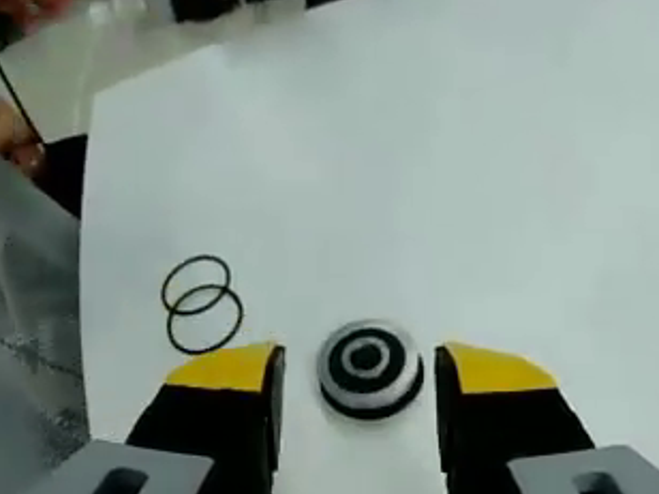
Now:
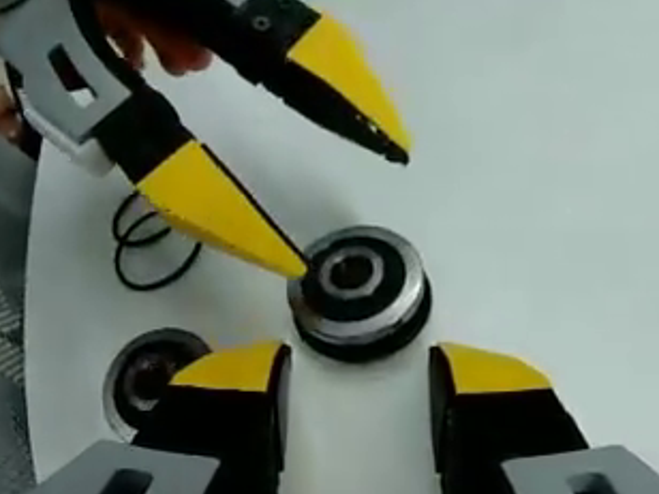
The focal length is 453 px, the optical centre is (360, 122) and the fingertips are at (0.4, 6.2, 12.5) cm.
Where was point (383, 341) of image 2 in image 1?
[388, 407]
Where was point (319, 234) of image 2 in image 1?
[338, 312]
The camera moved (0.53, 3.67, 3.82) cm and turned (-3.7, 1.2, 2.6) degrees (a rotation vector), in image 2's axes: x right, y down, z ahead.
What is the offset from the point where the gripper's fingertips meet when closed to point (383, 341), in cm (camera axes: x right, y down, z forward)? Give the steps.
Same point in image 1: (388, 407)
Lens distortion: too large to triangulate
Depth ≈ 11.4 cm
Right of the camera ≈ 0.6 cm
Down from the camera ≈ 6.0 cm
Offset = (right, down, depth) − fingertips = (0.6, 6.0, 11.4) − (0.4, 6.2, 12.5) = (0.2, -0.2, -1.1) cm
Between the fingers? yes
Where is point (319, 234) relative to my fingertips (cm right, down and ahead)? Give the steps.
Same point in image 1: (338, 312)
Lens distortion: too large to triangulate
Depth ≈ 16.8 cm
Right of the camera = (x − centre x) × depth / focal length = (319 − 360) × 16.8 / 453 = -1.5 cm
Down from the camera = (y − centre y) × depth / focal length = (234 − 122) × 16.8 / 453 = 4.2 cm
Offset = (right, down, depth) − fingertips = (-1.5, 4.2, 16.8) − (0.4, 6.2, 12.5) = (-1.9, -2.0, 4.3) cm
Between the fingers? no
